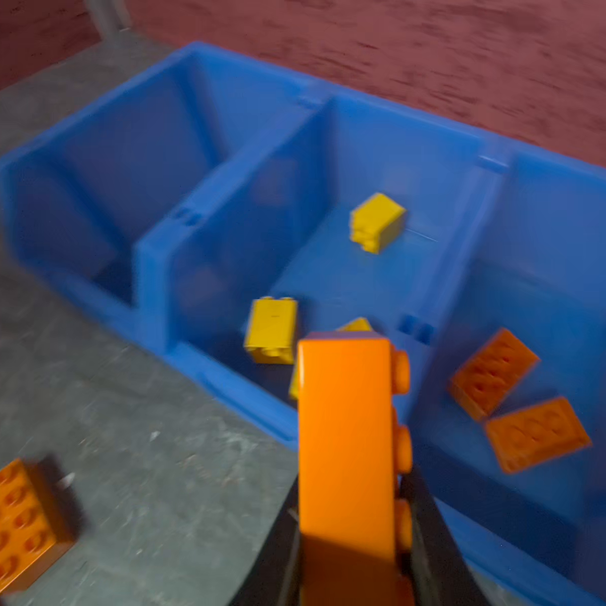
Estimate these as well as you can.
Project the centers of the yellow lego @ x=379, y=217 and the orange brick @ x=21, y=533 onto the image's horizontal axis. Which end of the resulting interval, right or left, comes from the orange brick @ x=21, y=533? left
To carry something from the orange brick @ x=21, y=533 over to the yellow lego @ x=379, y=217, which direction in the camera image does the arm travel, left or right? right
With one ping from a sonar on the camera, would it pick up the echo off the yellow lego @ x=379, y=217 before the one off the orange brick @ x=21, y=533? no
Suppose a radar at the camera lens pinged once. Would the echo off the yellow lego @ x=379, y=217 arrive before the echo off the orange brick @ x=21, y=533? no
